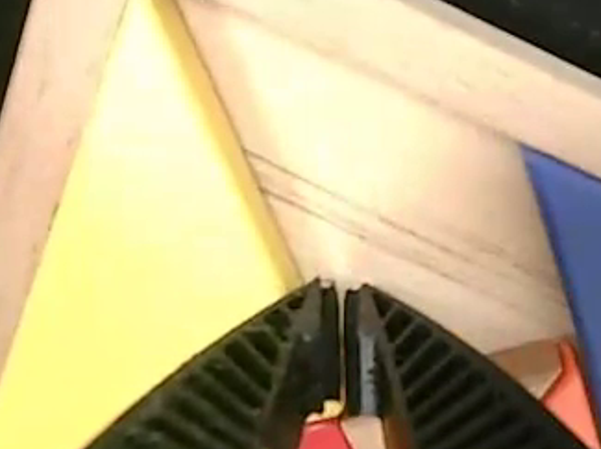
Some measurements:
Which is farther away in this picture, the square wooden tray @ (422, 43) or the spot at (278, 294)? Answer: spot at (278, 294)
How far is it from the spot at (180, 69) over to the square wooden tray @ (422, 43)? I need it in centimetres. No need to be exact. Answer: 3
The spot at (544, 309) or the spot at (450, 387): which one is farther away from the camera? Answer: spot at (544, 309)
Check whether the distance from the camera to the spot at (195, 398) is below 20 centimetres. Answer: yes
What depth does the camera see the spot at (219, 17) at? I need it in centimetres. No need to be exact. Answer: 11
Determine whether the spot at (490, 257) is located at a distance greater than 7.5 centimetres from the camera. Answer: yes
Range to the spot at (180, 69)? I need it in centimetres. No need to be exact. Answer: 11
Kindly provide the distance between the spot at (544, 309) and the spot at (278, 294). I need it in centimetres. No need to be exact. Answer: 4
